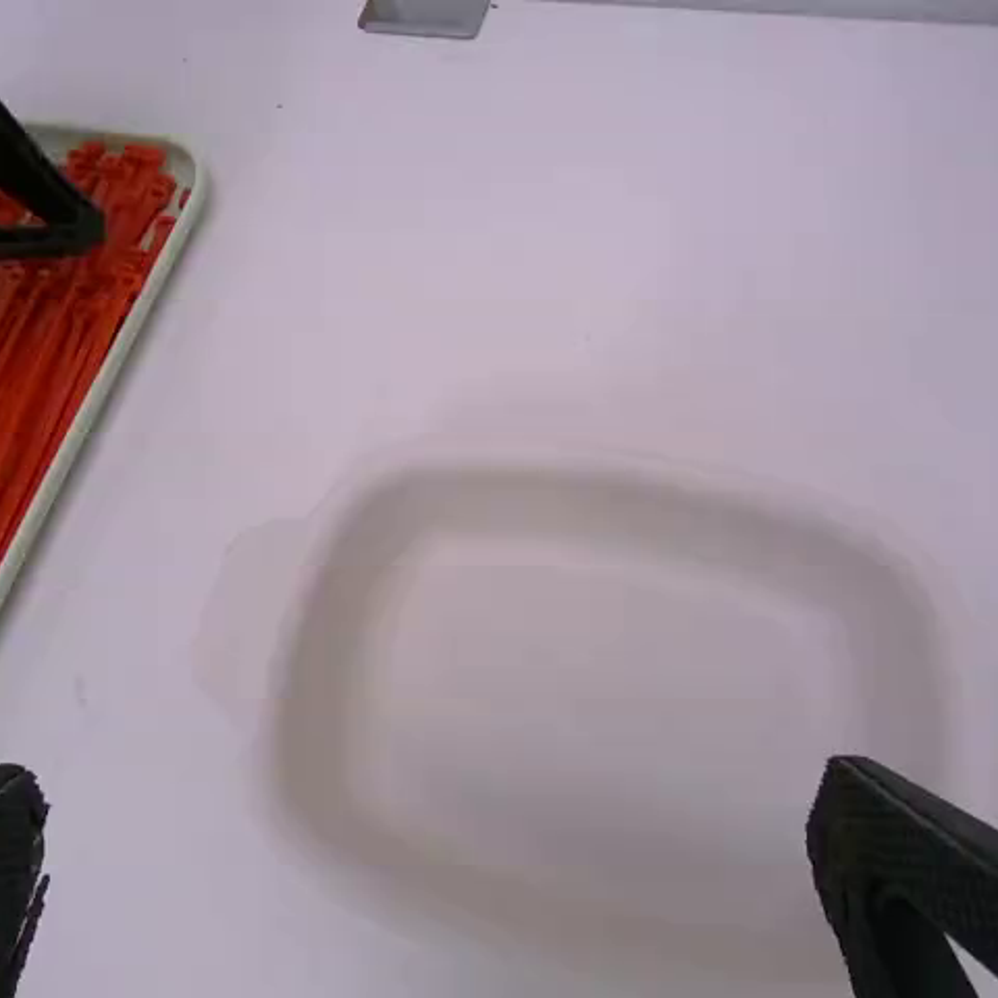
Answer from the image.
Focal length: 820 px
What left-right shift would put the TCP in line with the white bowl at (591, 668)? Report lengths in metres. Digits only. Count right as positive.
0.052
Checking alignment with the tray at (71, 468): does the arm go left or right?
left
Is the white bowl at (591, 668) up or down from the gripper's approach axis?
down
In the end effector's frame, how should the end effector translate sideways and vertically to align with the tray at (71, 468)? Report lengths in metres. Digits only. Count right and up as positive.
(-0.145, -0.056)
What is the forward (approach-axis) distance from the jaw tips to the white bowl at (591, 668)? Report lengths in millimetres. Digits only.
145
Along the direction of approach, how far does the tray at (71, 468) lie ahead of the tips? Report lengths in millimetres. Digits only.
232
